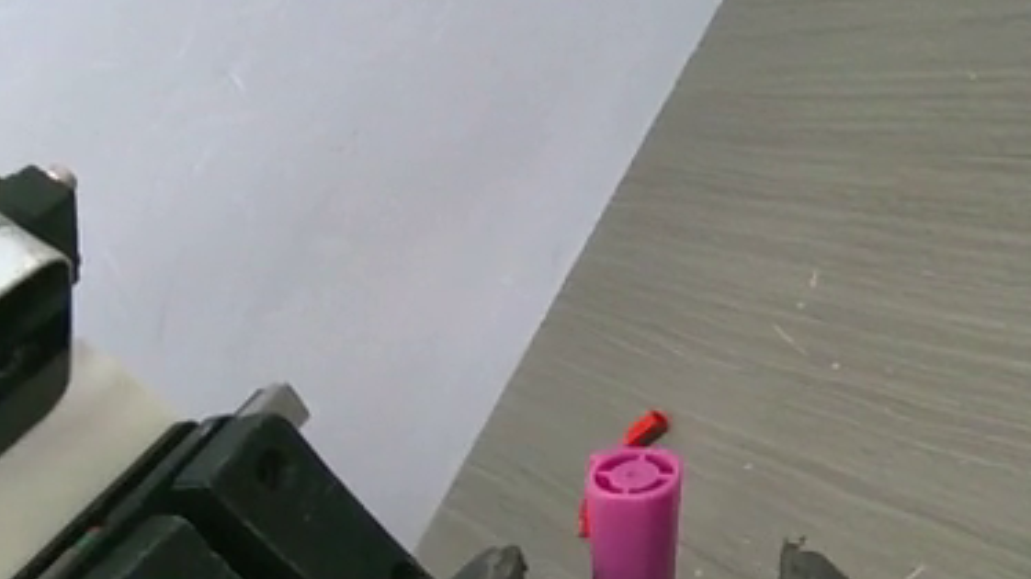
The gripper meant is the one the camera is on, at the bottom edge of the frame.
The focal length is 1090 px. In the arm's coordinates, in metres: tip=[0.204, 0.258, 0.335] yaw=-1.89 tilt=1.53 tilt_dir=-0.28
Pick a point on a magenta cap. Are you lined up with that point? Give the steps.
Magenta cap: pixel (632, 489)
Where the gripper would land if it went straight down: (642, 564)
Offset right in the image ~ 0.013 m
Offset up in the image ~ -0.002 m
Image right, in the arm's axes = (cos(yaw), sin(yaw)) = (cos(-1.89), sin(-1.89)) = (-0.314, -0.949)
Image up, in the arm's axes = (-sin(yaw), cos(yaw)) = (0.949, -0.314)
Move = offset right * image right + offset up * image up = 0.013 * (-0.314, -0.949) + (-0.002) * (0.949, -0.314) = (-0.006, -0.012) m
Goal = tip + move = (0.204, 0.258) + (-0.006, -0.012) = (0.198, 0.246) m
Length of the move = sqrt((-0.006)**2 + (-0.012)**2) = 0.013 m
Lined up (within 0.02 m)? 0.013 < 0.02, so yes
